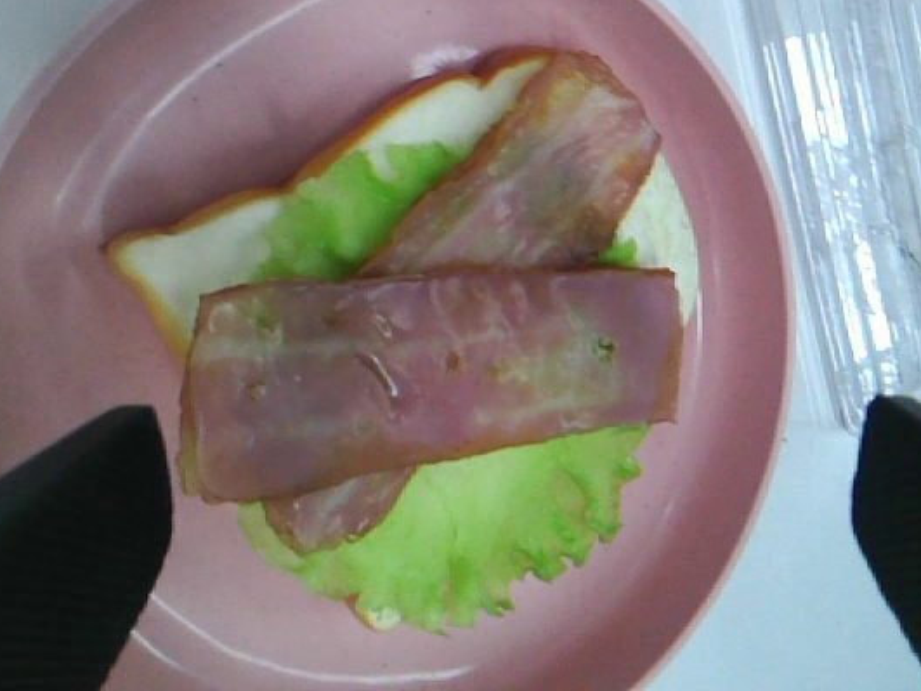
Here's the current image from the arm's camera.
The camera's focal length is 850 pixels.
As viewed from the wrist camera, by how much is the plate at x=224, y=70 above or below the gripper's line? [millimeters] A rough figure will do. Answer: up: 39
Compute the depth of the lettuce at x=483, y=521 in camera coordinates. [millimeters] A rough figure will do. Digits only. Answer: 208
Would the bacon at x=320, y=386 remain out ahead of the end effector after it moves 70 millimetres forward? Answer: no
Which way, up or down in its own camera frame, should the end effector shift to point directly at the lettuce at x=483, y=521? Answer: down
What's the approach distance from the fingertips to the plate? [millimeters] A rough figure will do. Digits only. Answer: 94
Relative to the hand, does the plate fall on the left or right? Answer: left
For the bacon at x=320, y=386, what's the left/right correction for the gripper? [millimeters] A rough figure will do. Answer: left: 39
